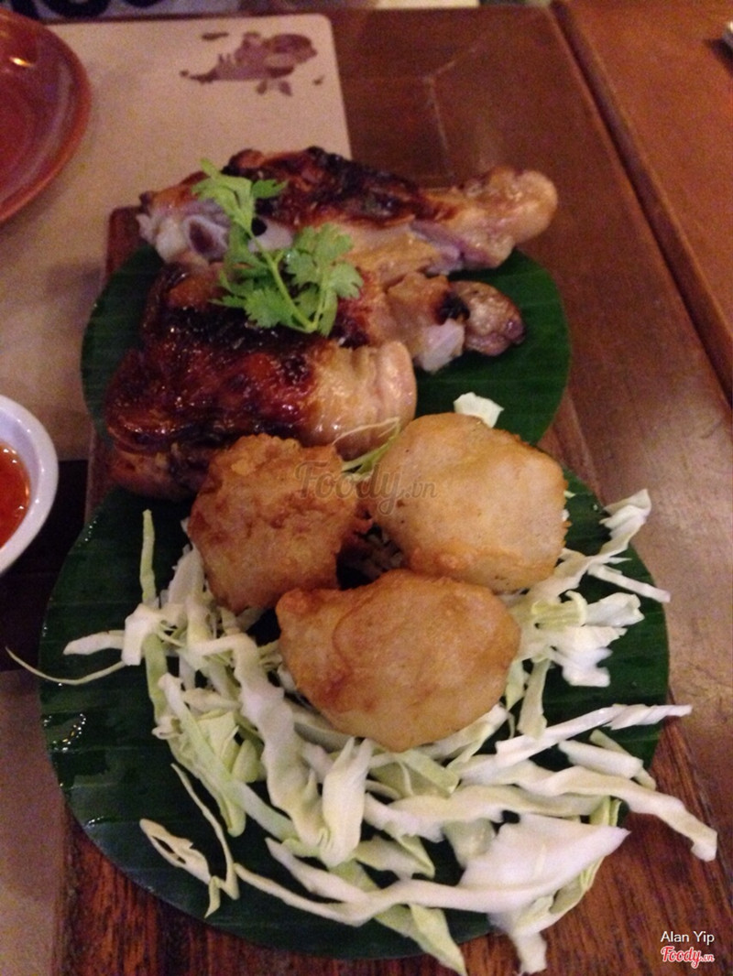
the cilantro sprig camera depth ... 0.298 metres.
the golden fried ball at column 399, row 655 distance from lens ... 0.216 metres.
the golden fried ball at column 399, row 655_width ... 0.048 metres.
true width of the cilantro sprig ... 0.038 metres.
